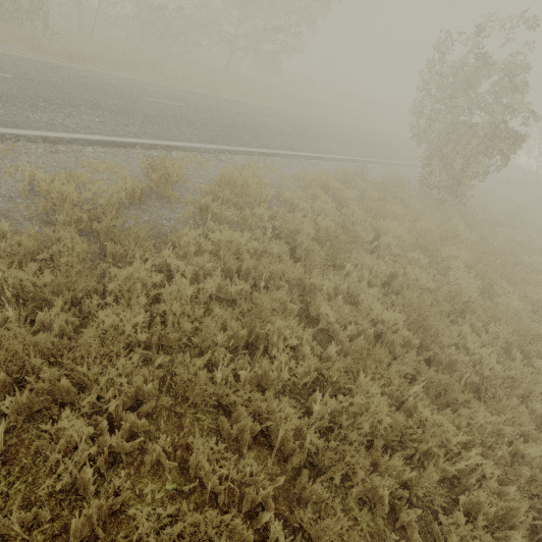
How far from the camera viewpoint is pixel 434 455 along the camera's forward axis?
3.62 m

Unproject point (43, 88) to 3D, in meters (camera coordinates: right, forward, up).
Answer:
(-6.01, 8.27, 4.84)

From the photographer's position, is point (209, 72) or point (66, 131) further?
point (209, 72)

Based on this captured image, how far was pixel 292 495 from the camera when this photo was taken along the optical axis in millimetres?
3059

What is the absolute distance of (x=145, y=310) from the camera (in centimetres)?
393

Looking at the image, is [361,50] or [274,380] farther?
[361,50]

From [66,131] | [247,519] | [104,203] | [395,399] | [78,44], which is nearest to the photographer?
[247,519]

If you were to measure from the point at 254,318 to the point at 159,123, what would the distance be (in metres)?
7.52

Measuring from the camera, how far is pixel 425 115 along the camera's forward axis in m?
13.5

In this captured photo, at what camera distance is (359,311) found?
534cm

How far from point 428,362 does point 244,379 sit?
3138mm

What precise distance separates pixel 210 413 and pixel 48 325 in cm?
193

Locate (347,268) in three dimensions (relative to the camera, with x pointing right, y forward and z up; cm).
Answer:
(139, 595, 7)

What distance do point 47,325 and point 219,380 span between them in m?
1.90

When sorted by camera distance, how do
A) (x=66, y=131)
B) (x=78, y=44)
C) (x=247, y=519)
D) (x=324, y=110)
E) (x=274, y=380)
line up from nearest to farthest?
(x=247, y=519), (x=274, y=380), (x=66, y=131), (x=78, y=44), (x=324, y=110)

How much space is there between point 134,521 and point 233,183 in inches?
241

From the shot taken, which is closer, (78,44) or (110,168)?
(110,168)

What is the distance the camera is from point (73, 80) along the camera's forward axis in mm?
9676

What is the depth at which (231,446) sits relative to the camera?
3219 millimetres

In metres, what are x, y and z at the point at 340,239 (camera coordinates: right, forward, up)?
(1.34, 6.27, 0.62)

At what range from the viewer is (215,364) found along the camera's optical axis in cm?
388
